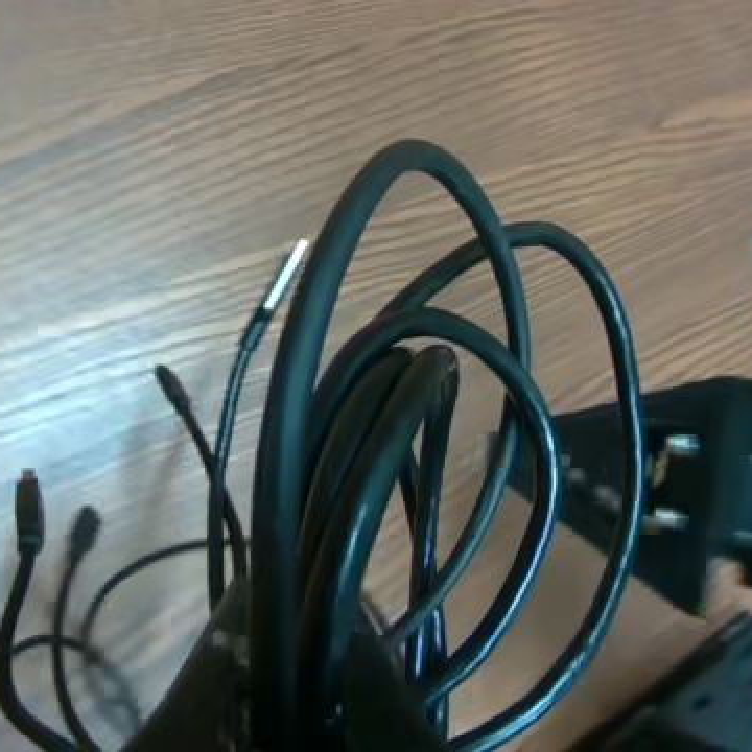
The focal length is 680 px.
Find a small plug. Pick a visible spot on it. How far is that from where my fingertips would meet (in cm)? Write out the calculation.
Where the fingertips would meet: pixel (300, 617), depth ≈ 9.5 cm
Small plug: pixel (28, 487), depth ≈ 35.3 cm
Forward = object depth - fingertip depth = 35.3 - 9.5 = 25.8 cm
Right of the fingertips ≈ -14.5 cm
Down from the fingertips ≈ 2.4 cm
Distance = sqrt(forward^2 + right^2 + down^2) = sqrt(25.8^2 + (-14.5)^2 + 2.4^2) = 29.7 cm
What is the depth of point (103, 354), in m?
0.38
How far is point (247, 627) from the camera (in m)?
0.08
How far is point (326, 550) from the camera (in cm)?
8.3
